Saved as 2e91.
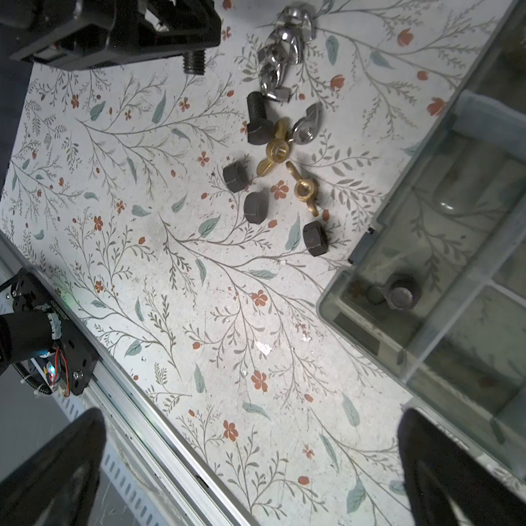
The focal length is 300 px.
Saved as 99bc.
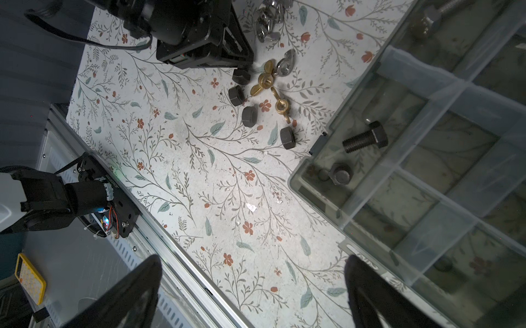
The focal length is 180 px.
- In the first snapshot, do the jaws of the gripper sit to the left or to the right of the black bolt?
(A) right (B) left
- B
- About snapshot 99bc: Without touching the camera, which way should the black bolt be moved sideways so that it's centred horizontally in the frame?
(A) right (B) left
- B
